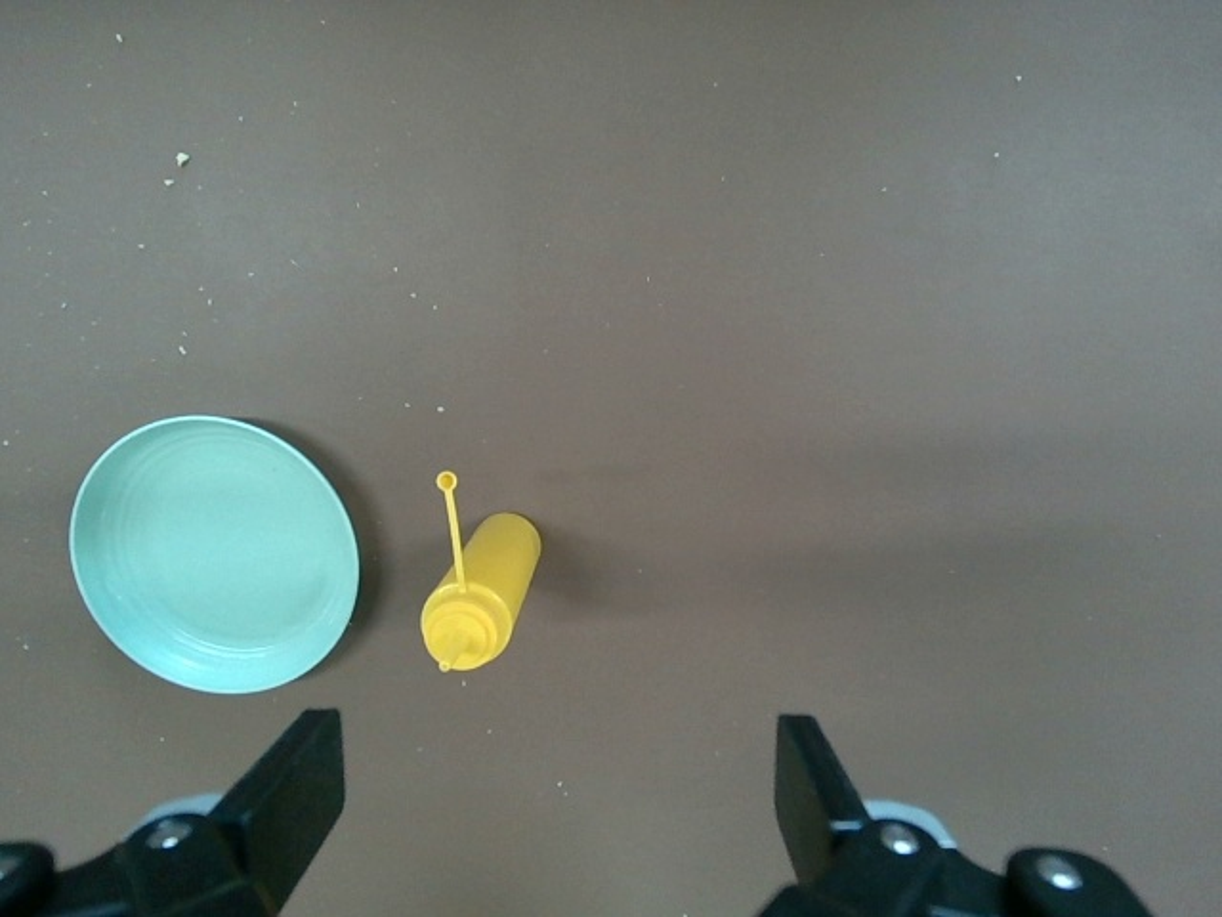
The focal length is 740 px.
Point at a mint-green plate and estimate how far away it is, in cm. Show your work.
Position in the image: (210, 543)
Edges: (110, 450), (319, 659)
Size in pixels = √((319 − 110)² + (659 − 450)²) = 296 px
True size ≈ 19.7 cm
Depth = focal length × true size / size in pixels = 740 × 19.7 / 296 = 49.2 cm
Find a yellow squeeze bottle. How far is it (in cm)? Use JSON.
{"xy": [468, 616], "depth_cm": 37.0}
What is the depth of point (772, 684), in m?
0.539
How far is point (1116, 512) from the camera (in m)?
0.511
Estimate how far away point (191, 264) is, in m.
0.486
